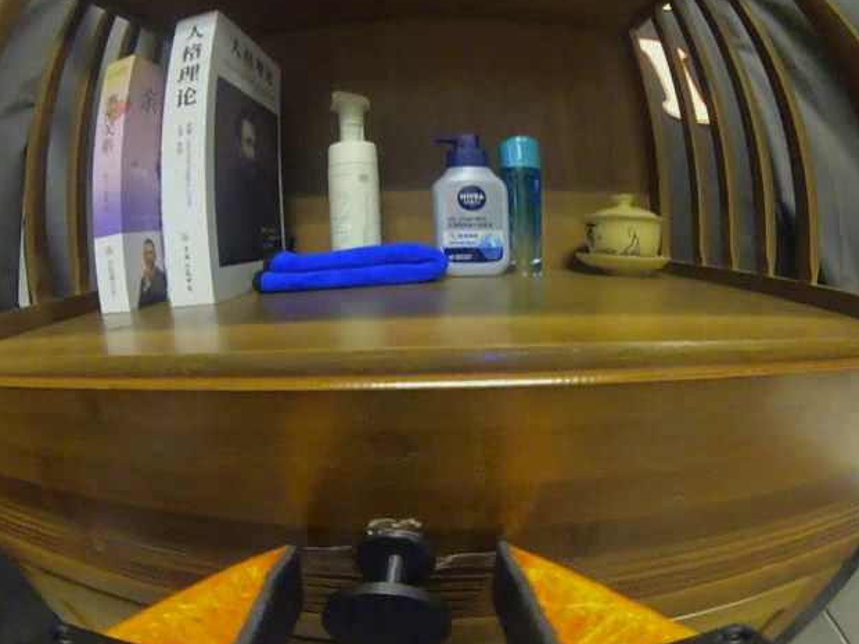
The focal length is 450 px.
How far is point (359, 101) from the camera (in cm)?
32.4
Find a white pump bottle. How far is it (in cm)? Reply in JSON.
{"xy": [353, 175], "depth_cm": 33.8}
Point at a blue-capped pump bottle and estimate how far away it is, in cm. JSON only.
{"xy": [470, 205], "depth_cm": 32.9}
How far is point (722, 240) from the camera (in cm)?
30.0
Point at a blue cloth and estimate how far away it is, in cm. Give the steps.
Location: (353, 274)
Opposite edges: (262, 273), (446, 260)
Span in pixels = sqrt((446 - 262)^2 + (273 - 260)^2) = 184 px
Actual span ≈ 13.1 cm
Depth = focal length * actual span / span in pixels = 450 * 13.1 / 184 = 32.0 cm
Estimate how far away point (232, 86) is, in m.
0.257
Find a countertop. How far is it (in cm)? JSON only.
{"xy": [426, 337], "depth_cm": 15.7}
